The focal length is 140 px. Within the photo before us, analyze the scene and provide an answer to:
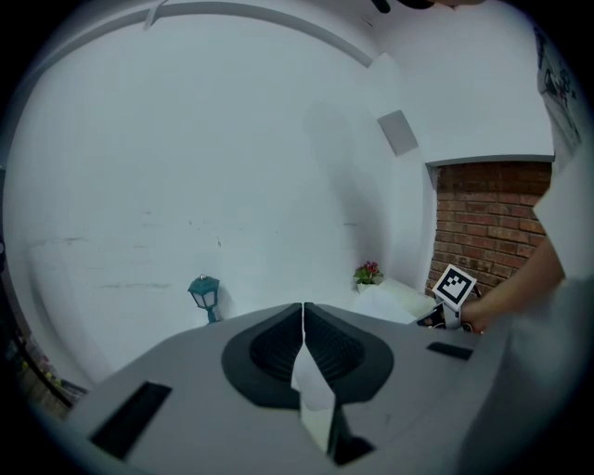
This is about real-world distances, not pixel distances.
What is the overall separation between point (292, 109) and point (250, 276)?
593mm

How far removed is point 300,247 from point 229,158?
1.157 ft

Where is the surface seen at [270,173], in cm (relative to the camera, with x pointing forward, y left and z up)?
(40.0, 8.6, 19.2)

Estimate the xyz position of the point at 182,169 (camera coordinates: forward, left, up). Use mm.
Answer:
(294, 316, 182)

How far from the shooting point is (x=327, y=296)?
0.549 m

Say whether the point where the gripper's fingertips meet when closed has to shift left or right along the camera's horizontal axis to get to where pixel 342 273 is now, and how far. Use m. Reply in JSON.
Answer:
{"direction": "right", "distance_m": 0.180}

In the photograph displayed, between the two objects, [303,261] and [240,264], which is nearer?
[240,264]

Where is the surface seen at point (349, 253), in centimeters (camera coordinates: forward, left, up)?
(57.2, -21.5, -7.5)

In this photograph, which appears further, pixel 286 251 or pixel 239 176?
pixel 286 251

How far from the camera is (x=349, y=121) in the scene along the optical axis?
1.638 feet

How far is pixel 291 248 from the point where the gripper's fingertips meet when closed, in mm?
351

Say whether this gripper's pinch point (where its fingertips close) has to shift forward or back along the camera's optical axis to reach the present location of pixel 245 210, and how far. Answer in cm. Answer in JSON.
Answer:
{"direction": "forward", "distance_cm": 27.5}

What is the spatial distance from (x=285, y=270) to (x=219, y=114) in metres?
0.538

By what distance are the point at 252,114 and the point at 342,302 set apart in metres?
0.814

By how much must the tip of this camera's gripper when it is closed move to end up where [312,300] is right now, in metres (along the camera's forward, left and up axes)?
(0.408, -0.045, -0.198)

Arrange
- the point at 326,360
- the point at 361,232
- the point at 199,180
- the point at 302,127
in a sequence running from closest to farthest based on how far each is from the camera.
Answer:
the point at 326,360, the point at 199,180, the point at 302,127, the point at 361,232

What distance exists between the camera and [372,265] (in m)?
0.549

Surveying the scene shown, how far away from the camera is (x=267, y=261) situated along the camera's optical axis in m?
0.430

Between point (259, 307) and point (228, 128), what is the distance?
0.574 metres

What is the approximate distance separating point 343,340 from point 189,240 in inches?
16.55

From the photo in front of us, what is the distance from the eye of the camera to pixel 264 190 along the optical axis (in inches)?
15.73

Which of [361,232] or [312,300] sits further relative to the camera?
[361,232]

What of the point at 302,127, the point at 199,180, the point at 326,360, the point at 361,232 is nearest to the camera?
the point at 326,360

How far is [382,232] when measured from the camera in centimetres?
66.1

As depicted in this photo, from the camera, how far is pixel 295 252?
0.467 metres

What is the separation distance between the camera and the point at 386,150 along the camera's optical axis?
2.045 ft

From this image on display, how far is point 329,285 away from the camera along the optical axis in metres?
0.547
